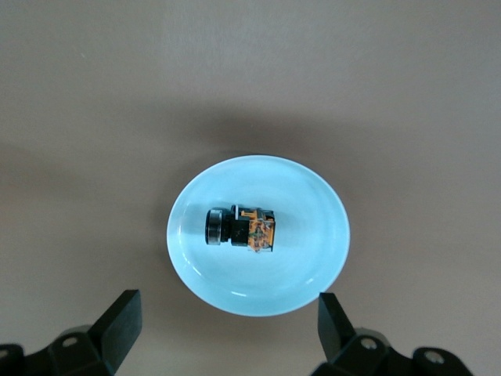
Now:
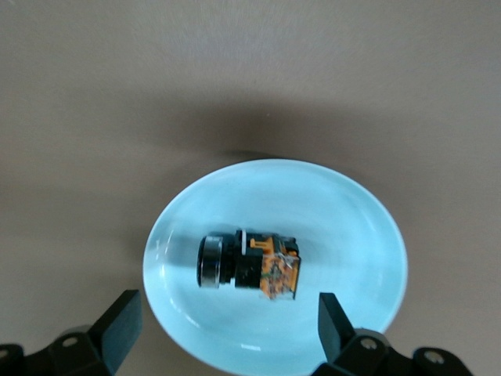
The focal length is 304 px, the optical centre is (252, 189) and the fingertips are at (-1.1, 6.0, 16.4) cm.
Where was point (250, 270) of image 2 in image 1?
[241, 230]
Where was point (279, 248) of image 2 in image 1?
[261, 216]
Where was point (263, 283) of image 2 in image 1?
[250, 240]
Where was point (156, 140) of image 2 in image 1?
[176, 142]
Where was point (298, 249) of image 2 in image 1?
[274, 217]
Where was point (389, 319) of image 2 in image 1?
[338, 268]
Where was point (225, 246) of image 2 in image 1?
[223, 216]
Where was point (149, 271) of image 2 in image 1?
[171, 235]
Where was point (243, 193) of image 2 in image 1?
[237, 179]
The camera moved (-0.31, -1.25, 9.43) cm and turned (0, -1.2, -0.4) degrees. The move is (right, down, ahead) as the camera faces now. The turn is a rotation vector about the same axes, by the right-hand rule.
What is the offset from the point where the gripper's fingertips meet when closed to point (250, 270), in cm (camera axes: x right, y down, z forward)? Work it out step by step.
Same point in image 1: (241, 230)
Lens distortion: small
With the camera's turn undone = (241, 230) rotated by (0, 1.2, 0.4) degrees = (247, 230)
Parallax in y = 230 - 270 = -40 px
Pixels from centre = 230 - 189 = 41 px
Depth = (focal length · move down - pixels from centre · move ahead) / parallax = (304 · (-1.25) - 41 · 9.43) / (-40) = (-380 - 386.63) / (-40) = -766.63 / (-40) = 19.2 cm
Right of the camera = (x - centre x) · depth / focal length = (250 - 252) · 19.2 / 304 = -0.1 cm
Down from the camera = (y - centre y) · depth / focal length = (270 - 189) · 19.2 / 304 = 5.1 cm
Offset = (right, down, depth) - fingertips = (-0.1, 5.1, 19.2) - (-1.1, 6.0, 16.4) = (1.0, -0.9, 2.8) cm
Between the fingers? no
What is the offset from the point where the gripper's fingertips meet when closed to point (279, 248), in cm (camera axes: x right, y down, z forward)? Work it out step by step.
Same point in image 1: (261, 216)
Lens distortion: small
With the camera's turn undone = (261, 216) rotated by (0, 1.2, 0.4) degrees = (267, 216)
Parallax in y = 216 - 248 = -32 px
Pixels from centre = 216 - 189 = 27 px
Depth = (focal length · move down - pixels from centre · move ahead) / parallax = (304 · (-1.25) - 27 · 9.43) / (-32) = (-380 - 254.61) / (-32) = -634.61 / (-32) = 19.8 cm
Right of the camera = (x - centre x) · depth / focal length = (279 - 252) · 19.8 / 304 = 1.8 cm
Down from the camera = (y - centre y) · depth / focal length = (248 - 189) · 19.8 / 304 = 3.8 cm
Offset = (right, down, depth) - fingertips = (1.8, 3.8, 19.8) - (-1.1, 6.0, 16.4) = (2.9, -2.2, 3.4) cm
Between the fingers? no
